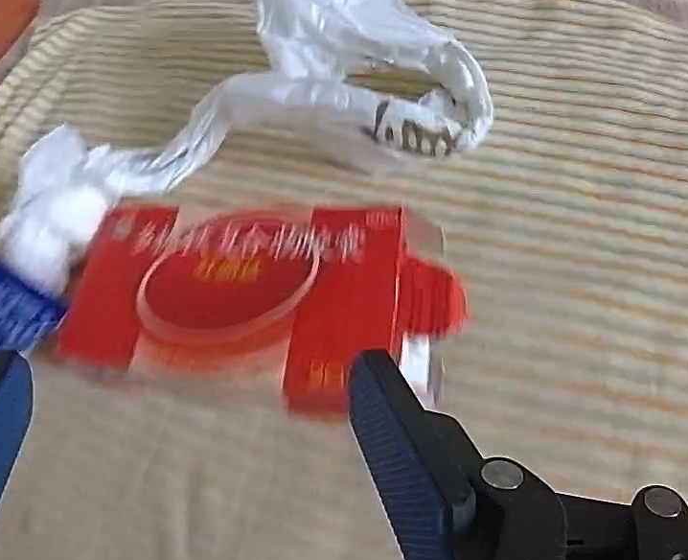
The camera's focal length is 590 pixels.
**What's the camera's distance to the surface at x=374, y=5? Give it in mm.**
It's 265 millimetres away.

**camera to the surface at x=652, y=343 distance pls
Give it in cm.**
Roughly 21.3 centimetres.

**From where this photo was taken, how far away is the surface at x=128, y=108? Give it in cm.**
Somewhere near 32.0 centimetres.

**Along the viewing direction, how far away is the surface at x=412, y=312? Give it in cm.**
20.7 centimetres, roughly.

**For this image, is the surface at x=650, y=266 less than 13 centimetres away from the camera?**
No.

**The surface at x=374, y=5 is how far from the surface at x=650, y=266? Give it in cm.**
I'd say 17.5 centimetres.

